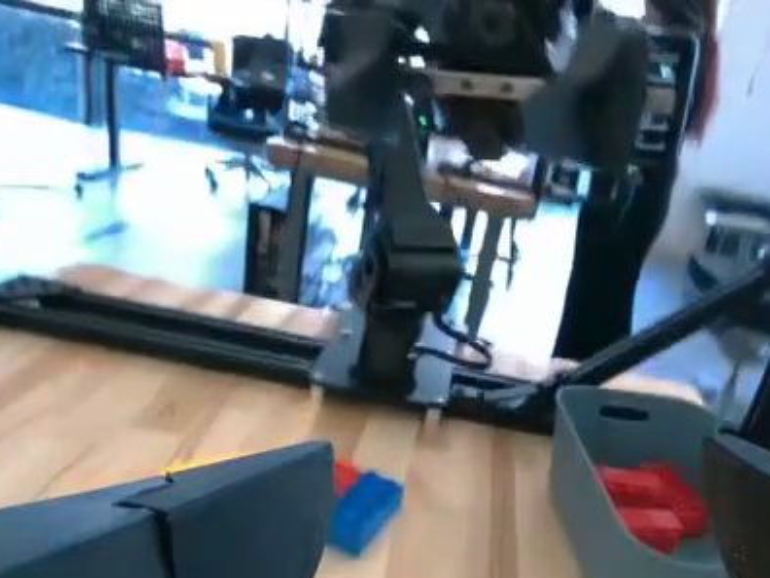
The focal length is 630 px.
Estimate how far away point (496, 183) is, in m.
1.801
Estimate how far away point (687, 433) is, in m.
0.528
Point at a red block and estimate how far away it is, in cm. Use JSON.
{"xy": [654, 524], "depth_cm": 44.2}
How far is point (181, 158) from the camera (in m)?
4.137
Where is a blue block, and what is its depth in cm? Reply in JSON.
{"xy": [368, 505], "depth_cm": 42.2}
